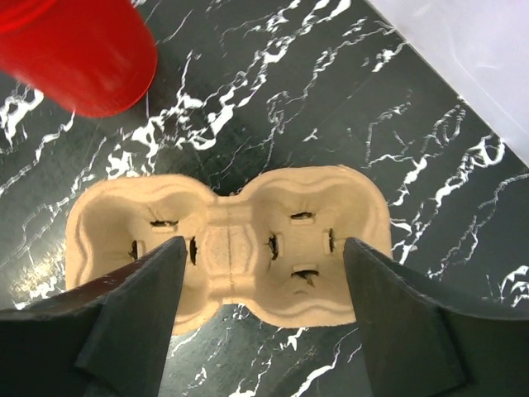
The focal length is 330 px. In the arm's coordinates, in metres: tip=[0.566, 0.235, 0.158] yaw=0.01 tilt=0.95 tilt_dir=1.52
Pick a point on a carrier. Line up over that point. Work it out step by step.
Carrier: pixel (232, 240)
Going straight down, the gripper lands at: (256, 239)
Gap right in the image ≈ -0.016 m
Gap up in the image ≈ -0.001 m
Image right, in the arm's axes = (cos(yaw), sin(yaw)) = (cos(0.01), sin(0.01)) = (1.000, 0.010)
Image up, in the arm's axes = (-sin(yaw), cos(yaw)) = (-0.010, 1.000)
Move = gap right × image right + gap up × image up = -0.016 × (1.000, 0.010) + (-0.001) × (-0.010, 1.000) = (-0.016, -0.001) m
Target = tip + move = (0.566, 0.235) + (-0.016, -0.001) = (0.550, 0.234) m
Distance to move = √((-0.016)² + (-0.001)²) = 0.016 m
Lined up to begin with (within 0.02 m)? 0.016 < 0.02, so yes
